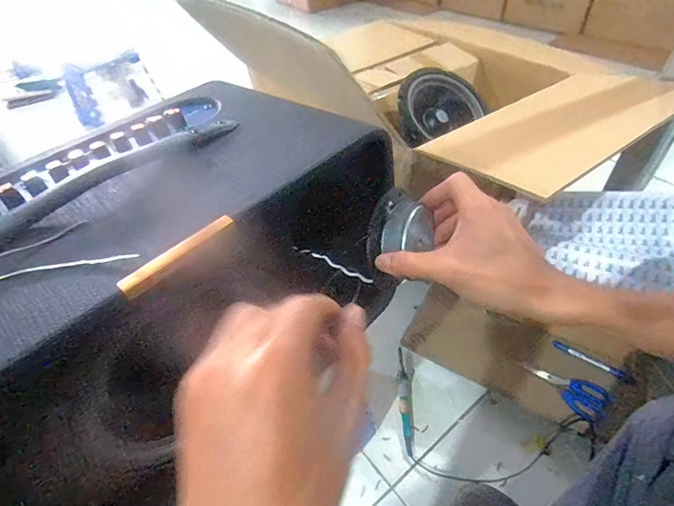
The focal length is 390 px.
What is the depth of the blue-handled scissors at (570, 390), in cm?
67.5
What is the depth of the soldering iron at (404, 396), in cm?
75.4
